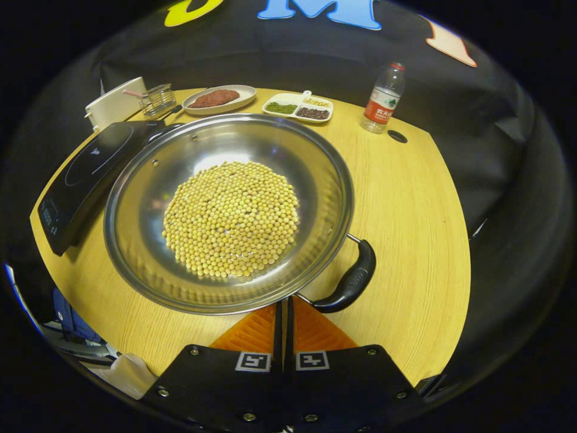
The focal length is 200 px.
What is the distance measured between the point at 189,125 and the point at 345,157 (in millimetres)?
263

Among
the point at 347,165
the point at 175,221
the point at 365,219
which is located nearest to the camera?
the point at 175,221

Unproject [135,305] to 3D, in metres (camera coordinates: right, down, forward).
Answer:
(-0.188, 0.123, 0.156)

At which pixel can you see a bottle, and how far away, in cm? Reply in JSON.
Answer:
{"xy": [379, 98], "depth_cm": 30.0}

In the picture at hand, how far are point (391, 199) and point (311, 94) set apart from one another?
0.466 meters

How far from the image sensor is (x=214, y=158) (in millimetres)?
243

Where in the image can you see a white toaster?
(114,103)

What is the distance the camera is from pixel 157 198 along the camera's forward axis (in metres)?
0.206

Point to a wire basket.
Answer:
(157, 100)

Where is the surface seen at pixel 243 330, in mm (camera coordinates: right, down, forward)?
(-26, 75, 91)

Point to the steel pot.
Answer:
[137, 241]

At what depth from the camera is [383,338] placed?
16.1 centimetres

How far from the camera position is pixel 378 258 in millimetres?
218

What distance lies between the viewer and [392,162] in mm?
327

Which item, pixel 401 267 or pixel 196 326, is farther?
pixel 401 267

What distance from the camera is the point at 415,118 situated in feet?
1.375

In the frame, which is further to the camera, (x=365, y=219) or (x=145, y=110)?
(x=145, y=110)

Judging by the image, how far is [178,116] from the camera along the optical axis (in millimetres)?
379

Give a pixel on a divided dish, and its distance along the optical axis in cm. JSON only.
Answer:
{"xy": [297, 108], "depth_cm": 38.7}

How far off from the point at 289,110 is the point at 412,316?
49.7 centimetres

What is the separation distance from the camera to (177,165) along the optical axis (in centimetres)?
22.4

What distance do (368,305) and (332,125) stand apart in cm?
40.0

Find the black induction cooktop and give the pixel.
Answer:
(78,174)
